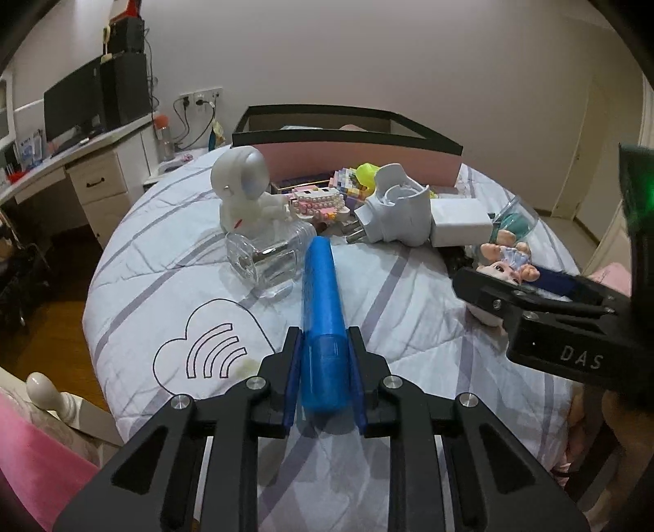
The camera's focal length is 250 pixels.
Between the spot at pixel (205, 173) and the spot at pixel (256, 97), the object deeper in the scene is the spot at pixel (256, 97).
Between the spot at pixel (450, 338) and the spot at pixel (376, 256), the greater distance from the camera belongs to the spot at pixel (376, 256).
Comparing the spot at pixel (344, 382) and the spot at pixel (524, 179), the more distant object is the spot at pixel (524, 179).
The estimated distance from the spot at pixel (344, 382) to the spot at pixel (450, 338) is 72 mm.
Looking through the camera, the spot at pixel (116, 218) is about 822 mm away.
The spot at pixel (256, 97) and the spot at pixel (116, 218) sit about 921 mm from each other.
